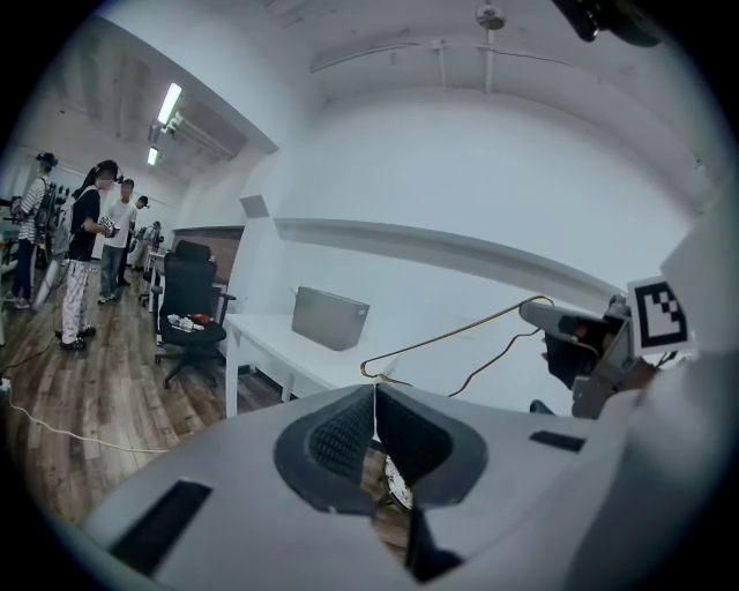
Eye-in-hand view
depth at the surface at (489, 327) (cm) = 87
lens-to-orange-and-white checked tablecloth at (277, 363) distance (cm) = not in frame
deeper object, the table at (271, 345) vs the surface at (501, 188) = surface at (501, 188)
